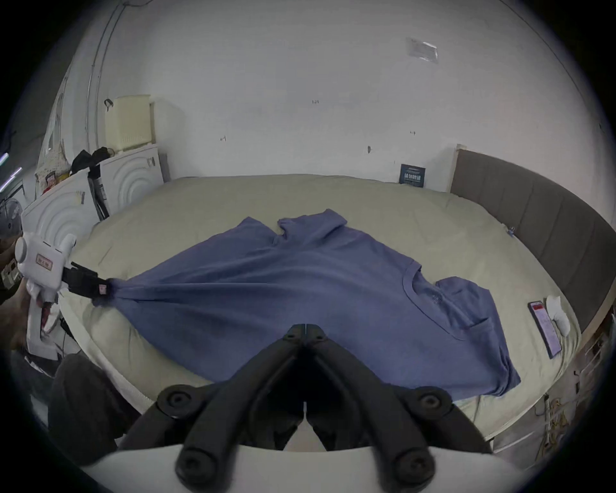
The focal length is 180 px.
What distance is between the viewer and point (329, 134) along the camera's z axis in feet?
3.16

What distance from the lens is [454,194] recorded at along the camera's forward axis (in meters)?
0.86

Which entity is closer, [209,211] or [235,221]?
[235,221]

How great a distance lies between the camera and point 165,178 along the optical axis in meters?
1.25

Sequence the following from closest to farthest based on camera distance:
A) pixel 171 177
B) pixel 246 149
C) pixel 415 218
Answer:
pixel 415 218 < pixel 246 149 < pixel 171 177

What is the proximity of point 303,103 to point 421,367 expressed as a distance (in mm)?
1242

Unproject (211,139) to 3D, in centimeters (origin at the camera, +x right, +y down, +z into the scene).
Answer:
(-69.4, -77.5, 104.8)

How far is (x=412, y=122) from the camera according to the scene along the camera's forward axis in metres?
0.82

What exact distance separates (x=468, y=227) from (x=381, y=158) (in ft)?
2.39

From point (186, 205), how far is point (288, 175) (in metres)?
0.61

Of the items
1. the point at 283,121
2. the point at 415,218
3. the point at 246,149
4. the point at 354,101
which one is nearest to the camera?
the point at 415,218

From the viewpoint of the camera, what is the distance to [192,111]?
3.052 ft

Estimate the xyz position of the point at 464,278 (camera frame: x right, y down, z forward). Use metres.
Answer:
(0.324, 0.066, 0.284)

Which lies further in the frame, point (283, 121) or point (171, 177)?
point (171, 177)

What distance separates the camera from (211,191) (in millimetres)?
757

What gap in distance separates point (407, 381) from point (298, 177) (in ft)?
3.27

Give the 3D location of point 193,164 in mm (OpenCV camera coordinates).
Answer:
(-904, -649, 1162)

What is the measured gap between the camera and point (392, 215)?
0.52 m

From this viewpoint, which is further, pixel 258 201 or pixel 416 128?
pixel 416 128

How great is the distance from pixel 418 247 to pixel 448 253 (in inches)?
3.24

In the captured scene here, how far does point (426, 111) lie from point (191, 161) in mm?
1700

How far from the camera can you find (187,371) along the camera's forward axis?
155mm

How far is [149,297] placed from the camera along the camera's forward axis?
0.668 ft
